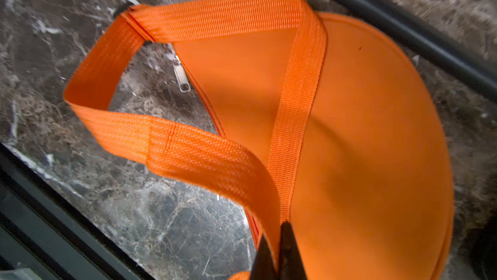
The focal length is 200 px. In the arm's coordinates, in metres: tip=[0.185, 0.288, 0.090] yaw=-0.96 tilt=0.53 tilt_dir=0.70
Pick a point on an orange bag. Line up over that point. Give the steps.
Orange bag: at (327, 152)
Going straight down, the gripper lands at: (282, 199)
Gap right in the image ≈ 0.034 m
Gap up in the image ≈ 0.033 m
Image right, in the arm's axes = (cos(yaw), sin(yaw)) = (cos(-0.96), sin(-0.96)) = (0.574, -0.819)
Image up, in the arm's axes = (-sin(yaw), cos(yaw)) = (0.819, 0.574)
Move = gap right × image right + gap up × image up = 0.034 × (0.574, -0.819) + 0.033 × (0.819, 0.574) = (0.047, -0.009) m
Goal = tip + move = (0.185, 0.288) + (0.047, -0.009) = (0.232, 0.279) m
Length of the move = √(0.047² + (-0.009)²) = 0.048 m
Lined up before moving (within 0.02 m)? 0.048 ≥ 0.02, so no
